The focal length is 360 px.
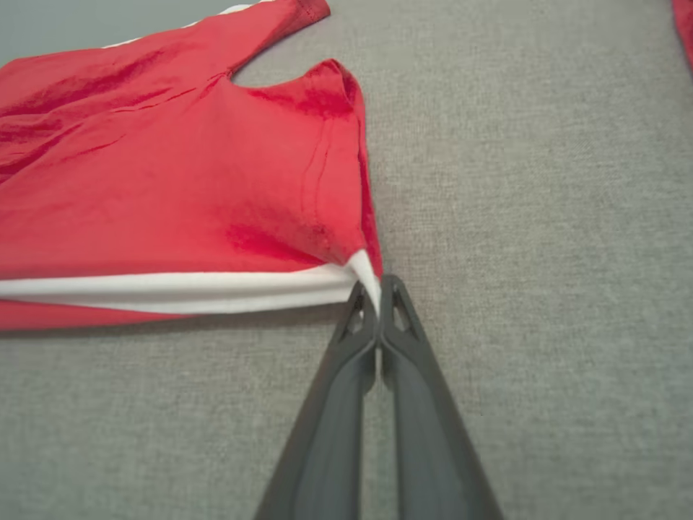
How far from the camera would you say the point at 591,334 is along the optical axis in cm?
10.4

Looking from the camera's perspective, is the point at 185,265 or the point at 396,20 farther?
the point at 396,20

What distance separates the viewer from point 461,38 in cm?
20.0

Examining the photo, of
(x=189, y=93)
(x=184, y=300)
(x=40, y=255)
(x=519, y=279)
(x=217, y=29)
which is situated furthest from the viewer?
(x=217, y=29)

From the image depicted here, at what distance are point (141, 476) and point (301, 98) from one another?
16.8 cm

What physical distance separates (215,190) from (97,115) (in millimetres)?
140

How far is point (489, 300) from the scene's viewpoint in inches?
4.61

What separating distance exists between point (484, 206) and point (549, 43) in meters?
0.116

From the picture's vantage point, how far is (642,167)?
0.126 meters

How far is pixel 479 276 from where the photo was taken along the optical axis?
0.122 m

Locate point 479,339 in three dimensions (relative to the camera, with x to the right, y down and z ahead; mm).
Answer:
(43, 25, 112)

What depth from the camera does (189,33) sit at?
10.41 inches

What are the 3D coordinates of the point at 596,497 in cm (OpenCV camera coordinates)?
(6.4, 6.1, 8.7)

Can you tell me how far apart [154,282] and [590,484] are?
15.6 cm

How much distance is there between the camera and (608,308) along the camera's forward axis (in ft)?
0.349

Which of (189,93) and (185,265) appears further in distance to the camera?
(189,93)

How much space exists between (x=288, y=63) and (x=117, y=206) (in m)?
0.136

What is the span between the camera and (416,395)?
0.066 metres

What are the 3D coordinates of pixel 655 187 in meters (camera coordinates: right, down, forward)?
(0.112, -0.026, 0.121)

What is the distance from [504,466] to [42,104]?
34.9 centimetres

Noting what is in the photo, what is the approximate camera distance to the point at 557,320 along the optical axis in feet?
0.357

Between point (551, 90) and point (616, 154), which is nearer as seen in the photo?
point (616, 154)

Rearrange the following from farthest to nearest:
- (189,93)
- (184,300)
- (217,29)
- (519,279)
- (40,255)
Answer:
(217,29)
(189,93)
(40,255)
(184,300)
(519,279)
